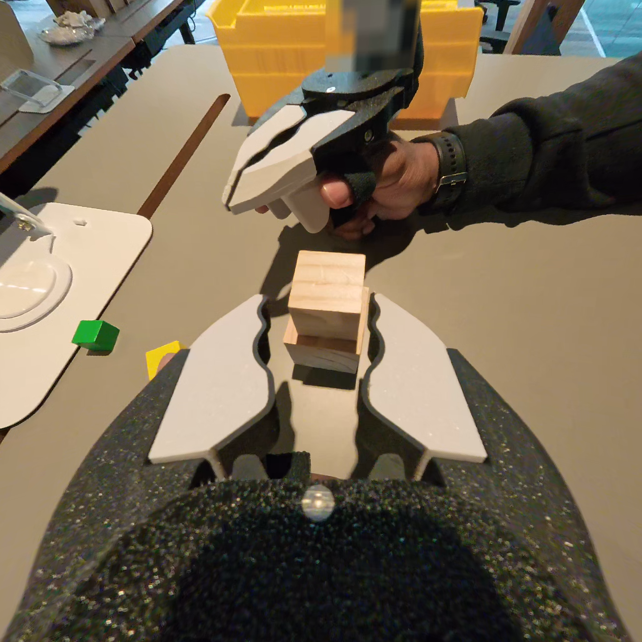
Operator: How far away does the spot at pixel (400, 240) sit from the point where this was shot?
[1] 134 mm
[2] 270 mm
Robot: [2]
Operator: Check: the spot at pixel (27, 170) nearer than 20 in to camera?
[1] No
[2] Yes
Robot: [1]
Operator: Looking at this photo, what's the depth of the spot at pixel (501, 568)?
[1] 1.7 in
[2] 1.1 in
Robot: [1]
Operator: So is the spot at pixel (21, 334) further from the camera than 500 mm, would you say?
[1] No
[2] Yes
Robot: [1]
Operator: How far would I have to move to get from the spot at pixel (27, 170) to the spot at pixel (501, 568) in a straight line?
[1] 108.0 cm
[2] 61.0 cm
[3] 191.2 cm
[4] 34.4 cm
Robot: [3]
